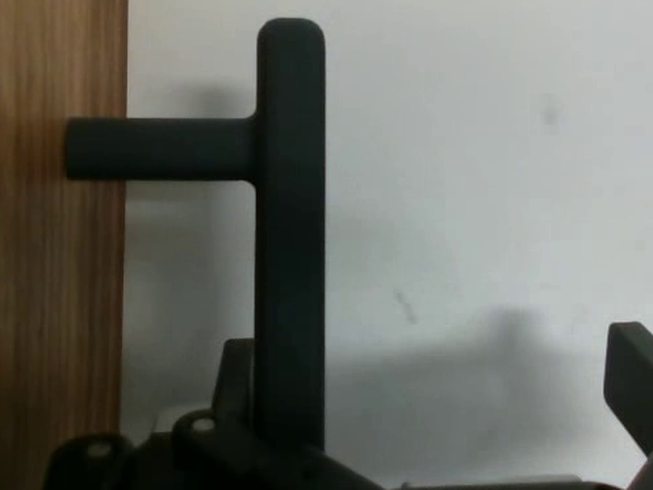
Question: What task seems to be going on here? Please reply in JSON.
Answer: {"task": "gripping or reaching for a handle, possibly to open a door or drawer"}

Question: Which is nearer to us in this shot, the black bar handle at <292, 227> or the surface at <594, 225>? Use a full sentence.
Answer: Between the black bar handle at <292, 227> and the surface at <594, 225>, the lens is nearest to the black bar handle at <292, 227>.

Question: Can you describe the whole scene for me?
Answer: A black bar with a post sticking out to the left stands in front of a plain, pale surface with a few faint smudges and soft shadows. A strip of brown wood grain runs down the left edge. Dark parts of what seems to be a gripper show along the bottom and at the lower right.

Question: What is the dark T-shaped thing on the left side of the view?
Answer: It looks like a black bar handle with a post sticking out toward the wood-grain surface.

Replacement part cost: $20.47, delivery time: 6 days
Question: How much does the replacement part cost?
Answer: The replacement part costs $20.47.

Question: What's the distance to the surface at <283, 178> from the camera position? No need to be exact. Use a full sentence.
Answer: The image puts the surface at <283, 178> at a depth of 14 cm.

